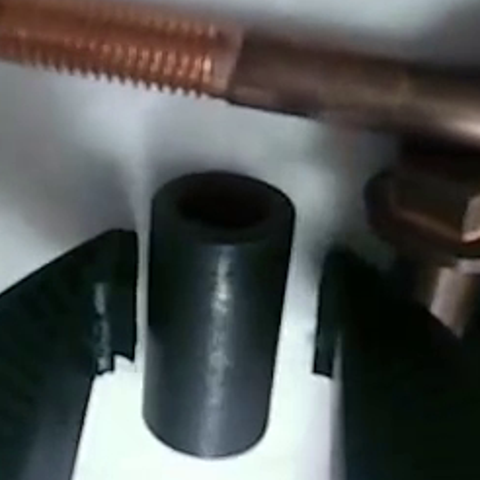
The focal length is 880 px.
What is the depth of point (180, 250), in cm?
9.9
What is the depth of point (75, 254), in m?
0.11
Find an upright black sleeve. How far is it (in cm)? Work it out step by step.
Location: (217, 311)
Opposite edges: (194, 455), (228, 172)
Size in the image = √((228 − 194)² + (455 − 172)²) = 285 px
Actual size ≈ 3.6 cm
Depth = focal length × actual size ÷ size in the image = 880 × 3.6 ÷ 285 = 11.1 cm
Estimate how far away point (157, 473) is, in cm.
12.9
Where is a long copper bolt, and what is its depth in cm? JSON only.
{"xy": [291, 71], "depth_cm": 9.1}
